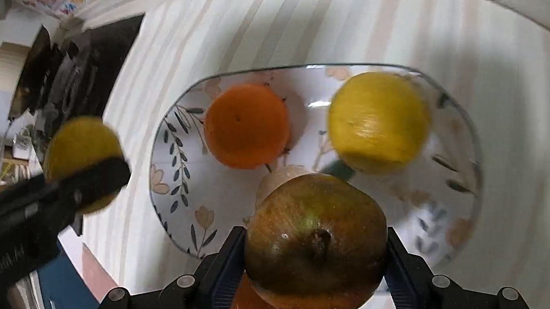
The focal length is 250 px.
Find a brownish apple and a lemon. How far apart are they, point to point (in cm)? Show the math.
Brownish apple: at (316, 244), depth ≈ 8.4 cm
Lemon: at (378, 121), depth ≈ 12.5 cm
Gap across the image ≈ 5.9 cm
Depth gap = 12.5 − 8.4 = 4.1 cm
Straight-line distance = √(gap across the image² + depth gap²) = √(5.9² + 4.1²) = 7.2 cm
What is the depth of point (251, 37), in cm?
23.0
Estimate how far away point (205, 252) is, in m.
0.19
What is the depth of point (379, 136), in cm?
12.6
